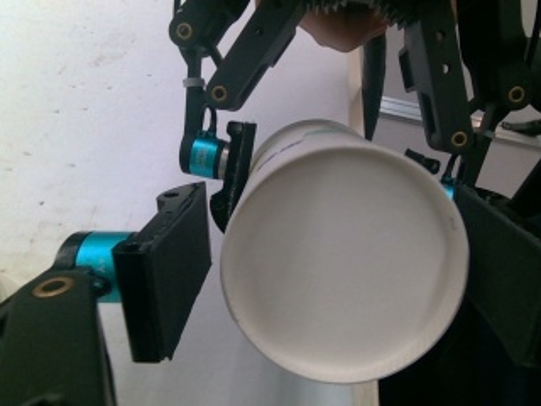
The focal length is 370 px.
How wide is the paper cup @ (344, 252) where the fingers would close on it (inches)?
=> 2.0
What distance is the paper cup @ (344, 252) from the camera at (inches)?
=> 3.0
